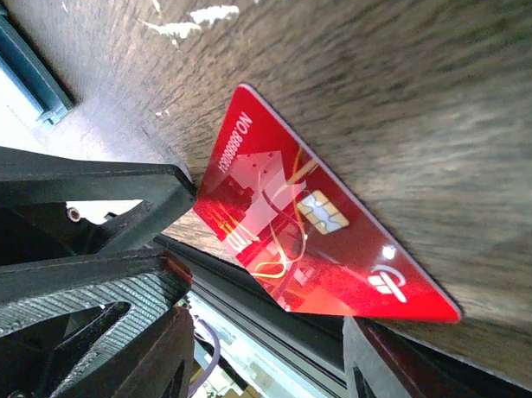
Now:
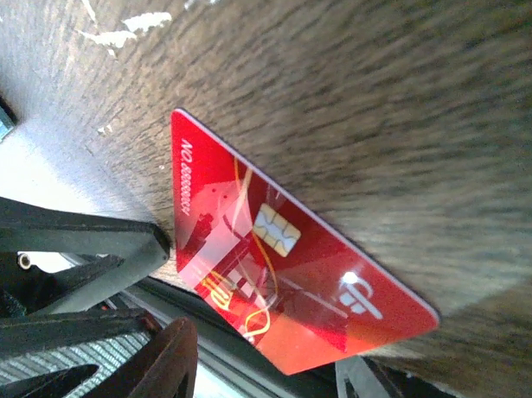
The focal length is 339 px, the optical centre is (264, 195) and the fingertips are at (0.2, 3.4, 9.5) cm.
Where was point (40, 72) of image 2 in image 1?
[101, 59]
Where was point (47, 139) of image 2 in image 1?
[103, 120]
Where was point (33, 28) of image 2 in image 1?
[97, 18]
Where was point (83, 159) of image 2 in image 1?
[138, 140]
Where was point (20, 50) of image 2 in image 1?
[82, 38]
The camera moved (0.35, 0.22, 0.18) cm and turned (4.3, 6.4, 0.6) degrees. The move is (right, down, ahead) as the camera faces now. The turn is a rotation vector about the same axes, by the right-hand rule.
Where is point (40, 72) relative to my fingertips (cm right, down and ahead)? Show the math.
In image 1: (101, 59)
Lens distortion: small
Without the rotation = (101, 59) rotated by (-4.3, -6.4, -0.6) degrees = (56, 82)
Disparity in x = 56 - 40 = 16 px
Pixels from centre = 56 - 264 = -208 px
Depth = (focal length * move right - pixels from centre * move ahead) / disparity = (339 * 0.35 - (-208) * 0.18) / 16 = (118.65 - (-37.44)) / 16 = 156.09 / 16 = 9.8 cm
Right of the camera ~ -6.6 cm
Down from the camera ~ -3.6 cm
From the fingertips = (right, down, depth) - fingertips = (-6.6, -3.6, 9.8) - (0.2, 3.4, 9.5) = (-6.8, -7.0, 0.3) cm
If I closed now, would that point be between the fingertips? no
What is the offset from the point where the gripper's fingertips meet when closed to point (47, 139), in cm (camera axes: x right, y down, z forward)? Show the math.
In image 1: (103, 120)
Lens distortion: small, but the shift is too small to rely on once the turn is undone
Estimated depth ~ 14.2 cm
Right of the camera = (x - centre x) * depth / focal length = (47 - 264) * 14.2 / 339 = -9.1 cm
Down from the camera = (y - centre y) * depth / focal length = (139 - 195) * 14.2 / 339 = -2.3 cm
From the fingertips = (right, down, depth) - fingertips = (-9.1, -2.3, 14.2) - (0.2, 3.4, 9.5) = (-9.3, -5.7, 4.7) cm
If I closed now, would that point be between the fingertips? no
